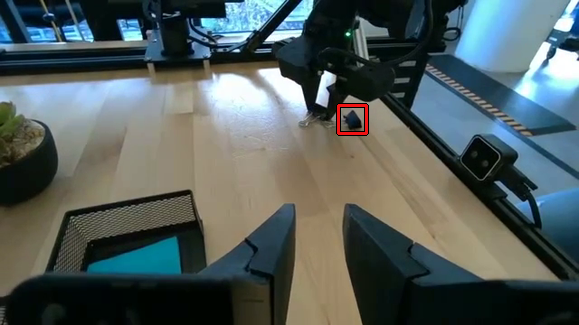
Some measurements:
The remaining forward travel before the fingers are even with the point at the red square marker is three hundred fifty-three millimetres.
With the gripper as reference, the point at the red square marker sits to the right.
